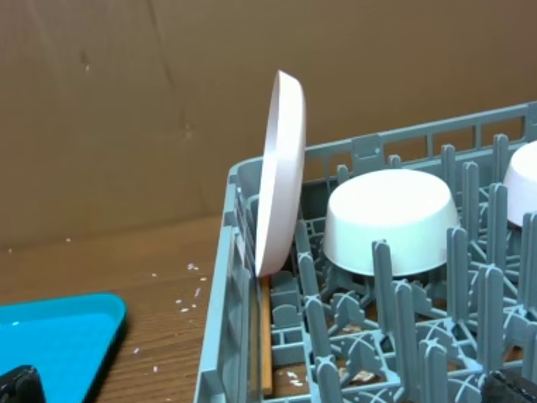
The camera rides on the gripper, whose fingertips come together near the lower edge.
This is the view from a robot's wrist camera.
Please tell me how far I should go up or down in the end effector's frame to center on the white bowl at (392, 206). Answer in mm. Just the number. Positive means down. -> 63
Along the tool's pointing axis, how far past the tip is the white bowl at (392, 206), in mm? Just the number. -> 257
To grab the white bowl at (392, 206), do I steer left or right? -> right
